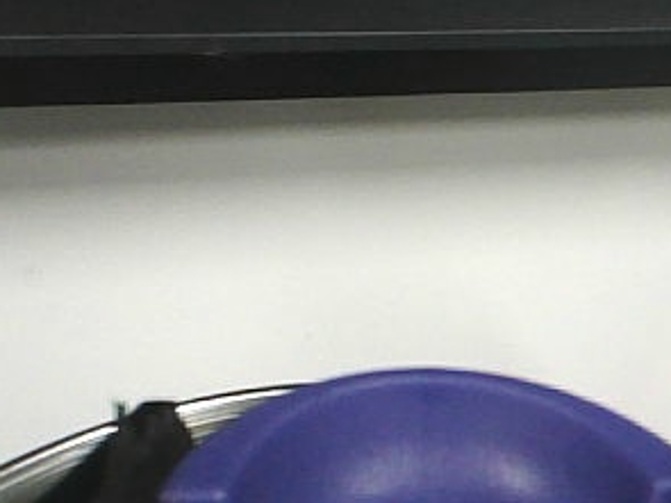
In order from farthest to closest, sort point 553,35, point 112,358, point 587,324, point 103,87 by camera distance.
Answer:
point 587,324, point 112,358, point 553,35, point 103,87

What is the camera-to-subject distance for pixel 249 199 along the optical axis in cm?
43.9

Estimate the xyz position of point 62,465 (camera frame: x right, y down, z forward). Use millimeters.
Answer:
(-42, 33, 184)

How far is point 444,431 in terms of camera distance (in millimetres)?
117

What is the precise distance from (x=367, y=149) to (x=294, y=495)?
13.43 inches

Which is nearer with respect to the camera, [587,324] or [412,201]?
[412,201]

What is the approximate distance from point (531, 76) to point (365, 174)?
9.3 cm

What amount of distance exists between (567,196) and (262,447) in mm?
378

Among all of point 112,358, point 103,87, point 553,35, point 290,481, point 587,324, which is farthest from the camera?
point 587,324

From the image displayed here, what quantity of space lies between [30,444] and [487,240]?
193 millimetres

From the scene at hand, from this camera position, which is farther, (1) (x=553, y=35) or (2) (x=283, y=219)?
(2) (x=283, y=219)

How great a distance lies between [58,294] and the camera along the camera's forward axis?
0.432m

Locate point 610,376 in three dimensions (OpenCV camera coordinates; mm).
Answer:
(124, 57, 501)

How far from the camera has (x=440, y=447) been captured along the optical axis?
0.116 meters

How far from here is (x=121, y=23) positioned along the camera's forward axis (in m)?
0.351

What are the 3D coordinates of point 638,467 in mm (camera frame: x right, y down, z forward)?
(30, 21, 111)

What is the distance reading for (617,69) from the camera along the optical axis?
0.386 m

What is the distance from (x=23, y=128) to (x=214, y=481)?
0.329 m

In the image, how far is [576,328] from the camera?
1.608 feet

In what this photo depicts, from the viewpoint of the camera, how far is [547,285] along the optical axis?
18.91 inches

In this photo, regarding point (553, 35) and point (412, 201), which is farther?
point (412, 201)

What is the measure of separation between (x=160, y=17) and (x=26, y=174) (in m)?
0.096

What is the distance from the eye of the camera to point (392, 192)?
45.2 cm
